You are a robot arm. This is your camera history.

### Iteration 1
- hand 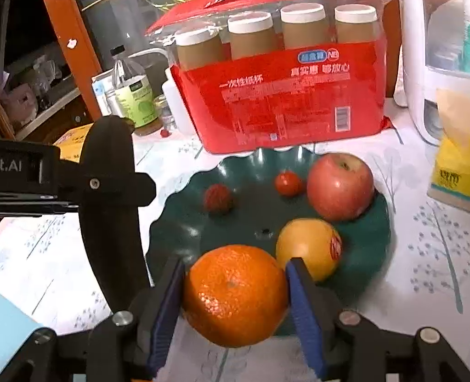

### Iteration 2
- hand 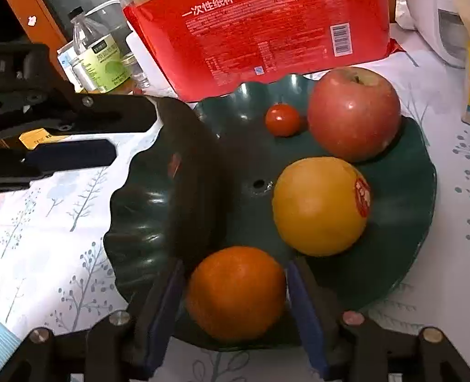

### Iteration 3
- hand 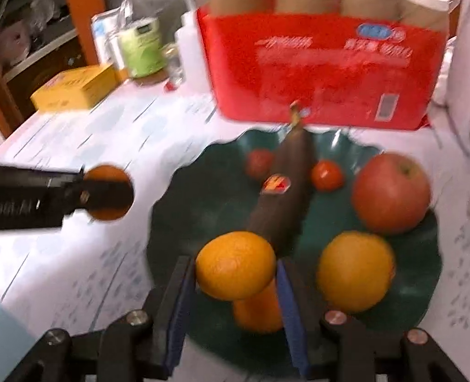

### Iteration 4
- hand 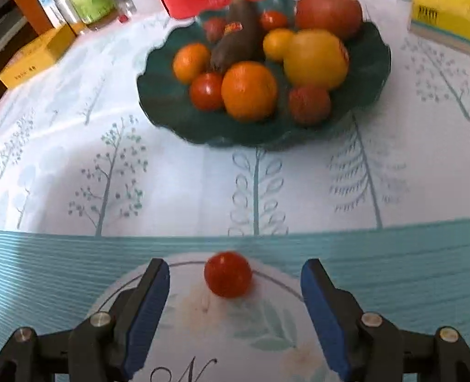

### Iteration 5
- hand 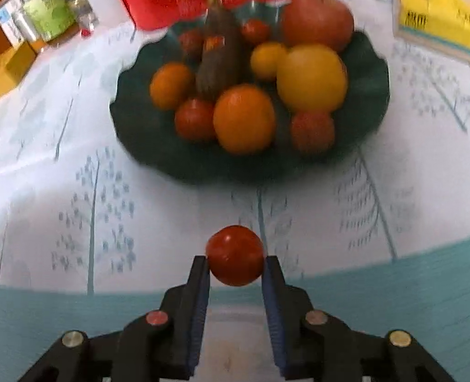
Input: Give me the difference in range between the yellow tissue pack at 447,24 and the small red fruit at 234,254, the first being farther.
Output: roughly 8.1 cm
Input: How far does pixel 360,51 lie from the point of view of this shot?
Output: roughly 21.6 cm
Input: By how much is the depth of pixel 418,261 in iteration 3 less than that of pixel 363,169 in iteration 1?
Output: 5.5 cm
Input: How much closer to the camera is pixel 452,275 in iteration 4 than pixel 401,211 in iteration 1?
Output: 12.7 cm
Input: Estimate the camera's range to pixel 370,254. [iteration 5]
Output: roughly 15.7 cm
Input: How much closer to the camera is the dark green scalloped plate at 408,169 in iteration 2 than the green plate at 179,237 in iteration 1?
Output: 14.3 cm
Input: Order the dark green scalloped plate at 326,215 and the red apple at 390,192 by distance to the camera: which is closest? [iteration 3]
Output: the red apple
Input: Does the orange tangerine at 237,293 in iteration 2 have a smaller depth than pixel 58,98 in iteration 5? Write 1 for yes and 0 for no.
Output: 1
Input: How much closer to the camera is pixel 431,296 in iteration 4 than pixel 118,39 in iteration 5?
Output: 20.8 cm
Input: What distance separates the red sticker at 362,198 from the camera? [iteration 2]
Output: roughly 12.8 cm
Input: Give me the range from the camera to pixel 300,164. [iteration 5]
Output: roughly 17.7 cm
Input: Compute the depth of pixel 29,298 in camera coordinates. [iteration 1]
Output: roughly 28.2 cm
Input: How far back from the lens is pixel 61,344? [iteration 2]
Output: roughly 6.3 cm
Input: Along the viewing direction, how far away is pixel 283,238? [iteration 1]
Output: roughly 22.0 cm
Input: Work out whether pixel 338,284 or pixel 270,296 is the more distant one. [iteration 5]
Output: pixel 338,284
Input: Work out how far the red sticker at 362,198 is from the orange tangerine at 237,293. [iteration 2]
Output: roughly 7.6 cm
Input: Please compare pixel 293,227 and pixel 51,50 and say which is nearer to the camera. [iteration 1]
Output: pixel 293,227
